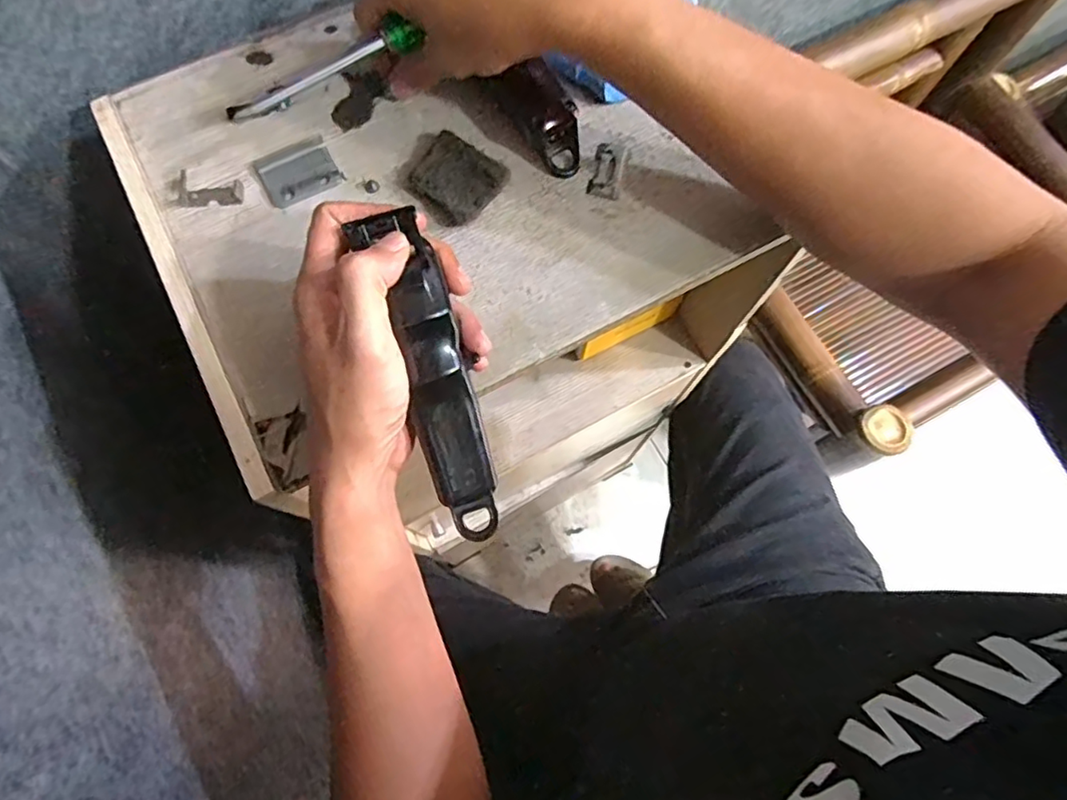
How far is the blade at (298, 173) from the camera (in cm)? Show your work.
Endpoints: (262, 187), (332, 157)
Physical size ≈ 5.0 cm
Size in pixels = √((332 − 262)² + (187 − 157)²) = 76 px
Focal length ≈ 620 px
Depth = focal length × physical size / size in pixels = 620 × 5.0 / 76 = 40.8 cm
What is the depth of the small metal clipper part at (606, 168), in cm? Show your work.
Endpoints: (615, 143), (600, 198)
Physical size ≈ 3.7 cm
Size in pixels = √((615 − 600)² + (198 − 143)²) = 57 px
Depth = focal length × physical size / size in pixels = 620 × 3.7 / 57 = 40.2 cm
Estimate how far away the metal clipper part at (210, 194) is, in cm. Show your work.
Endpoints: (176, 188), (244, 190)
Physical size ≈ 4.4 cm
Size in pixels = √((244 − 176)² + (190 − 188)²) = 68 px
Depth = focal length × physical size / size in pixels = 620 × 4.4 / 68 = 40.1 cm
